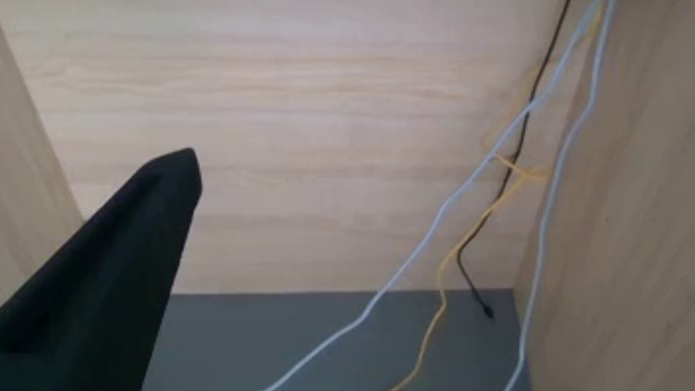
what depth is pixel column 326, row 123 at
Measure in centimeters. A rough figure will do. From the viewpoint of this photo, pixel column 326, row 123 is 91 centimeters away.
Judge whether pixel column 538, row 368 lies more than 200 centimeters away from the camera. no
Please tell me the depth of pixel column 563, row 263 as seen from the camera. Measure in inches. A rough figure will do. The estimated depth of pixel column 563, row 263 from the camera is 36 inches.
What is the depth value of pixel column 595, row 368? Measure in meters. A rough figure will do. The distance between the lens and pixel column 595, row 368 is 0.81 meters.
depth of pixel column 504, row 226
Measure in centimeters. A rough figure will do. From where the picture was taken, pixel column 504, row 226 is about 104 centimeters away.
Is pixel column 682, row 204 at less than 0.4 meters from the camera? no
